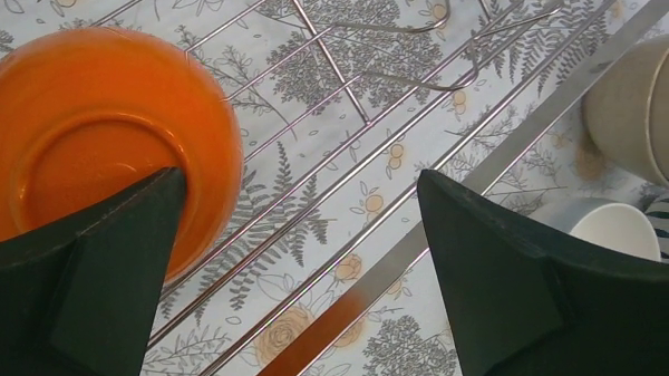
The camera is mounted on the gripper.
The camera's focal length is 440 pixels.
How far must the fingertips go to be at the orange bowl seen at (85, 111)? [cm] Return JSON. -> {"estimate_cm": 7.0}
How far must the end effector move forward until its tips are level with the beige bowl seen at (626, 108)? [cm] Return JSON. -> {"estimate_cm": 12.3}
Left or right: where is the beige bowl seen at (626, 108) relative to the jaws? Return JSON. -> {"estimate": "right"}
